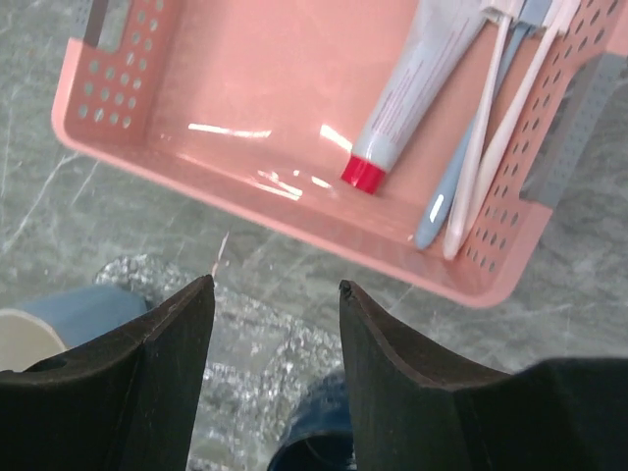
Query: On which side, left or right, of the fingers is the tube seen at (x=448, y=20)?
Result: Right
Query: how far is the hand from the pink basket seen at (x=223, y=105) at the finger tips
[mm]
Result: 222 millimetres
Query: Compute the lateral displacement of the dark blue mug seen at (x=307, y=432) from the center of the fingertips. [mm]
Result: Right: 16 millimetres
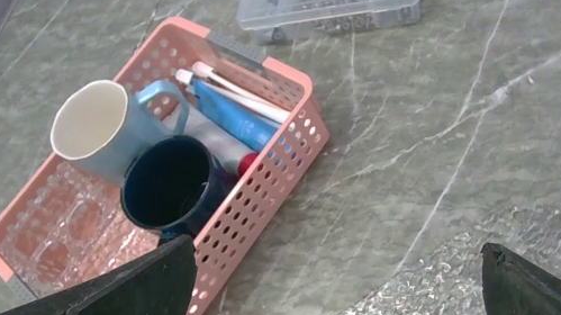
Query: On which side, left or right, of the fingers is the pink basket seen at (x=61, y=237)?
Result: Left
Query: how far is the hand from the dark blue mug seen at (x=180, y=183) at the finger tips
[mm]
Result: 365 millimetres
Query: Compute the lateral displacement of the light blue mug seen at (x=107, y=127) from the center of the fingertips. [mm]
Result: Left: 227 millimetres
